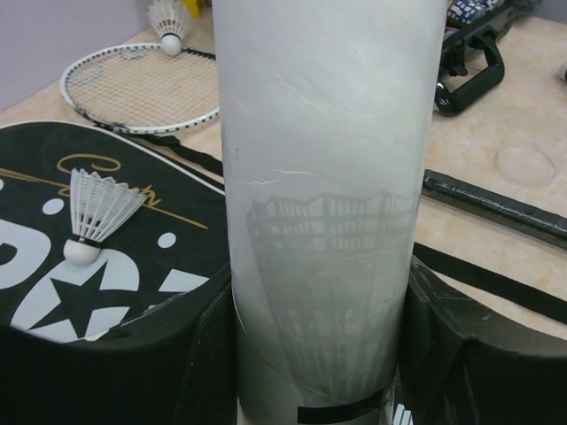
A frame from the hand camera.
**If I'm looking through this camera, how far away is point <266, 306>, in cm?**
9.7 centimeters.

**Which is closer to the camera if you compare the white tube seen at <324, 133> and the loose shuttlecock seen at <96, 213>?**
The white tube.

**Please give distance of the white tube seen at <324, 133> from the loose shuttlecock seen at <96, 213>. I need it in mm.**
316 millimeters.

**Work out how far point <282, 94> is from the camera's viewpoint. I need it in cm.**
7.9 centimeters.

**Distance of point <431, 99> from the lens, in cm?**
8.7 centimeters.

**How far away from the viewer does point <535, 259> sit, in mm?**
325 millimeters.

